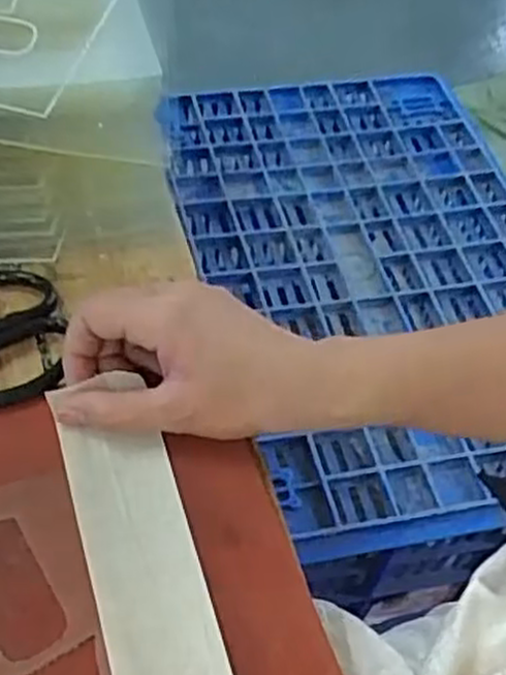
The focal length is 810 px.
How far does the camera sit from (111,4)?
46.5cm

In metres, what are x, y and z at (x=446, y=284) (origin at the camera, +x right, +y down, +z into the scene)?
(0.206, -0.053, 0.899)

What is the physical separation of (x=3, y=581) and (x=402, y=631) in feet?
0.815

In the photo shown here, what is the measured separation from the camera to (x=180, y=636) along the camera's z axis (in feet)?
1.104

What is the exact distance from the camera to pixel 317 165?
3.254 feet

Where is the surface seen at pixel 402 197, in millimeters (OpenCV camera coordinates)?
(172, -158, 988)

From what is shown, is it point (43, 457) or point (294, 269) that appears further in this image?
point (294, 269)

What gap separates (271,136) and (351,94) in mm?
130

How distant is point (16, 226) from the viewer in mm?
489

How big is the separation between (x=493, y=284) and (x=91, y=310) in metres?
0.619

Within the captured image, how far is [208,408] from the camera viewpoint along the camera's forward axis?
1.242 ft

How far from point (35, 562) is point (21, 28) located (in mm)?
278

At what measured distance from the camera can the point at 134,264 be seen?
1.597ft

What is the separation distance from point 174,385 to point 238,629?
11.7cm

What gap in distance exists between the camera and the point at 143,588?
0.348 m

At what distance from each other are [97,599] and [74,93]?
0.271 meters

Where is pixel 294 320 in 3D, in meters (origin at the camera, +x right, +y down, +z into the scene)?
(0.042, -0.014, 0.863)

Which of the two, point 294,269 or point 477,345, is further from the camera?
point 294,269

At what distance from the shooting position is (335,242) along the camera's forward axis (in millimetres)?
935

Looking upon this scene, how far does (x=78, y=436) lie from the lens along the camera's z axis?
39.7 cm
